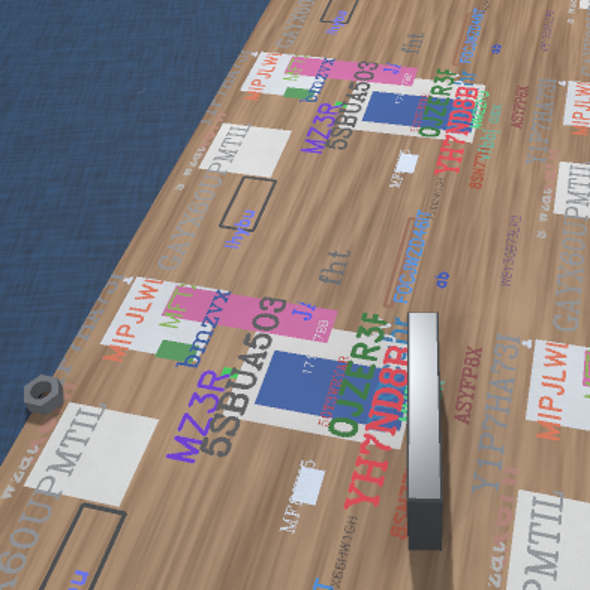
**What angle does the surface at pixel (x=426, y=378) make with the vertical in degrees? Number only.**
90

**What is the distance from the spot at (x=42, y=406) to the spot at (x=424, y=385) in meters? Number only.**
0.147

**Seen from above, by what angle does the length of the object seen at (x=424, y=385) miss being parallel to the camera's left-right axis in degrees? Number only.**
85

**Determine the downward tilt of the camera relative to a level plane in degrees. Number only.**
50

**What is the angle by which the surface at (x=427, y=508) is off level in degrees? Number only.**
89

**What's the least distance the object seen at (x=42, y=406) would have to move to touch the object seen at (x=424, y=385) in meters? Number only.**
0.133

